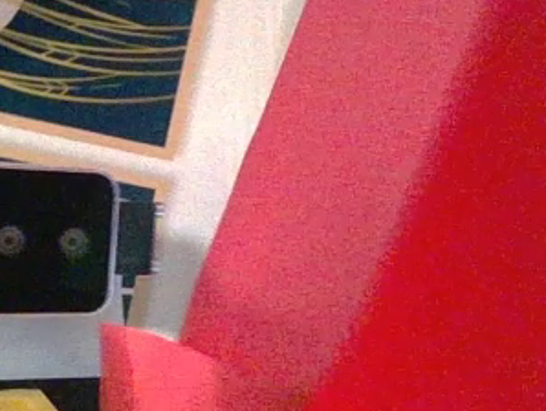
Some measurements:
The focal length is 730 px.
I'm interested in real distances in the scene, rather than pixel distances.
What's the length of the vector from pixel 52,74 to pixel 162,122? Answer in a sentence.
The distance is about 11.8 centimetres.

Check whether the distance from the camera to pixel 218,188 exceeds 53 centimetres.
yep

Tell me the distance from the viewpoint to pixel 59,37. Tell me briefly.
Close to 68.1 centimetres.

